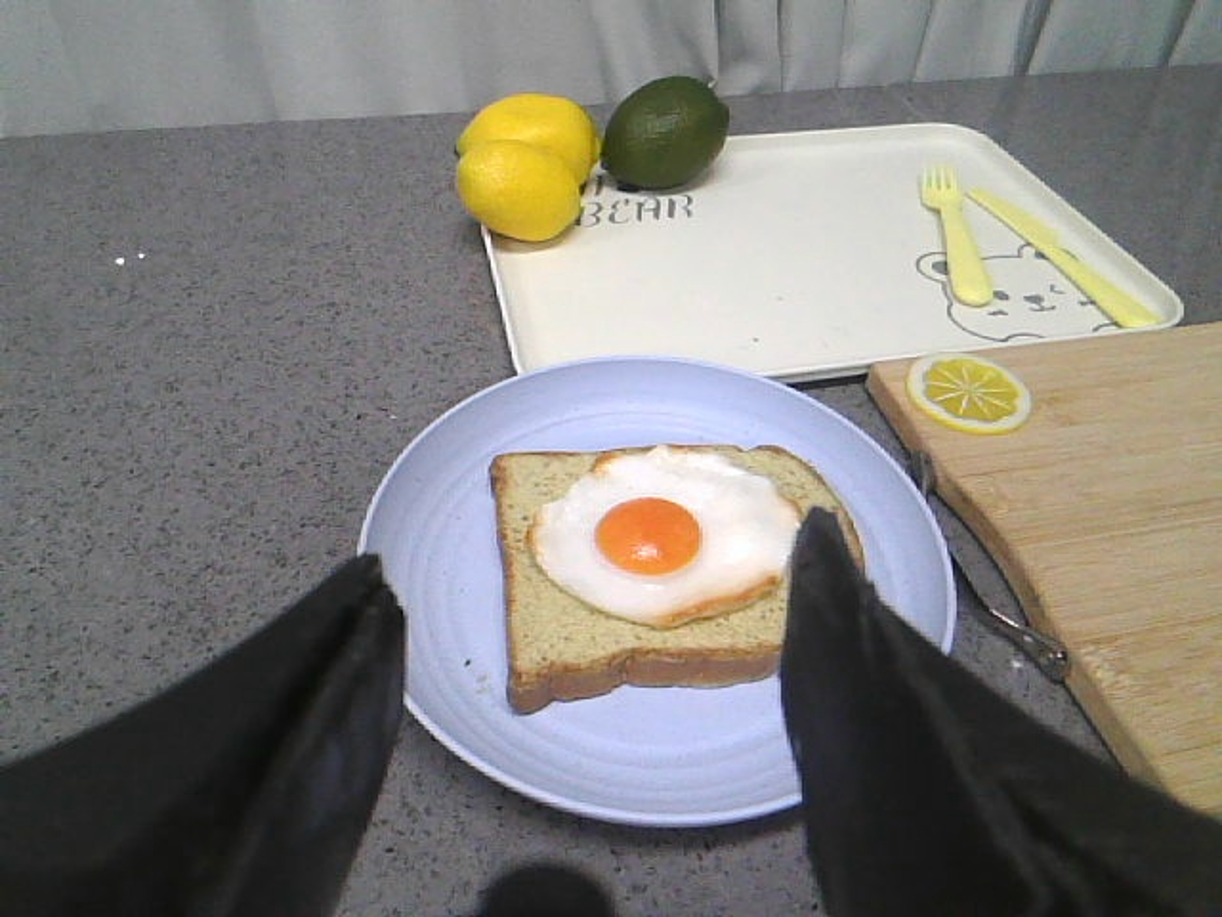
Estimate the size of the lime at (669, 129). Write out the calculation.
Real size ~ 8.1 cm
Endpoints: (618, 181), (709, 89)
Size in pixels = sqrt((709 - 618)**2 + (181 - 89)**2) = 129 px
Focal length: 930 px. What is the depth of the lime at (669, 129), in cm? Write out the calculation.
Distance = focal length * real size / size in pixels = 930 * 8.1 / 129 = 58.4 cm
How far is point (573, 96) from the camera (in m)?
0.743
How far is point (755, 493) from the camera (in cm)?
37.5
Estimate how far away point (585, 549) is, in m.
0.352
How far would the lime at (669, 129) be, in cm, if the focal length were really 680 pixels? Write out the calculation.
Distance = focal length * real size / size in pixels = 680 * 8.1 / 129 = 42.7 cm
